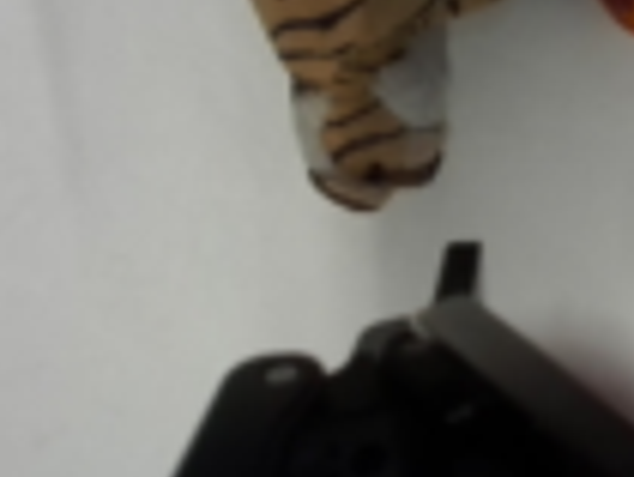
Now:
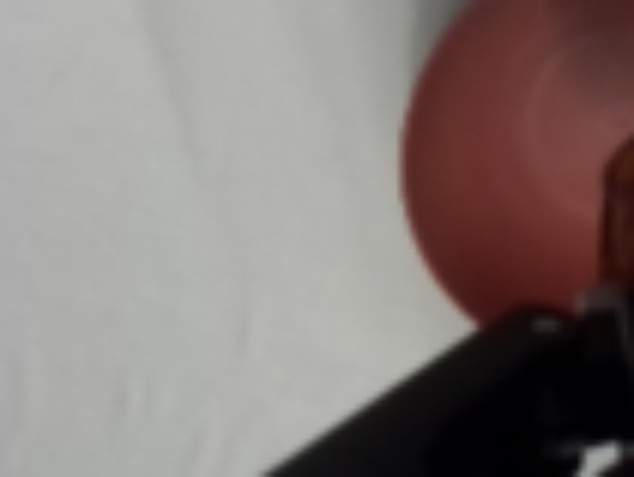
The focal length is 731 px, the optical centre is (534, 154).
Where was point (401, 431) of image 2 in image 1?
on the gripper
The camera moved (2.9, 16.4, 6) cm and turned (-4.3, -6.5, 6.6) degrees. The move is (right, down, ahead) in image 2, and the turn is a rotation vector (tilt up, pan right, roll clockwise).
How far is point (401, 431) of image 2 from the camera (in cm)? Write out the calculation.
Match in image 1: it moves with the camera, so can't triangulate
Estimated depth ≈ 8.9 cm
